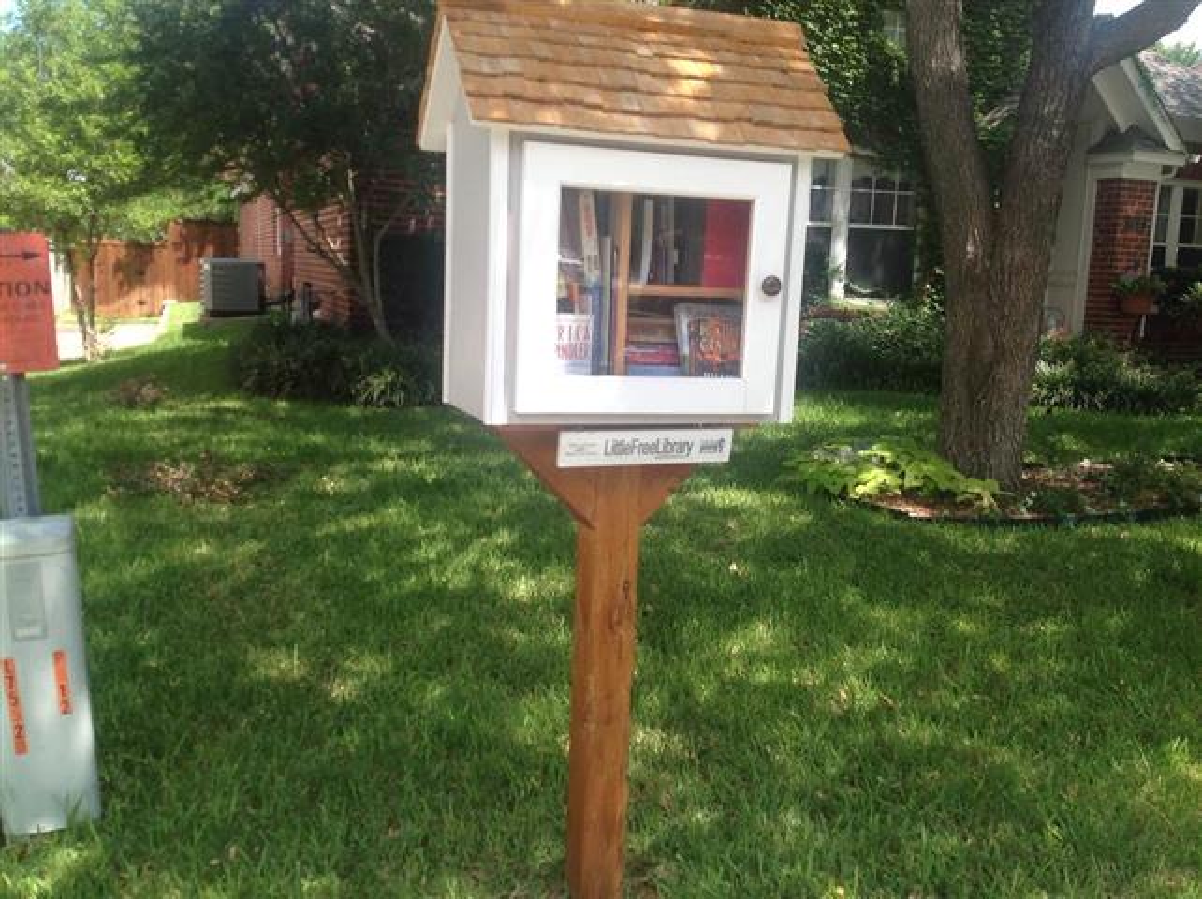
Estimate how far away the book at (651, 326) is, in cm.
246.5
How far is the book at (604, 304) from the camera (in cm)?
240.4
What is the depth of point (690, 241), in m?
2.469
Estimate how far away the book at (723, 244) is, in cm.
245.7
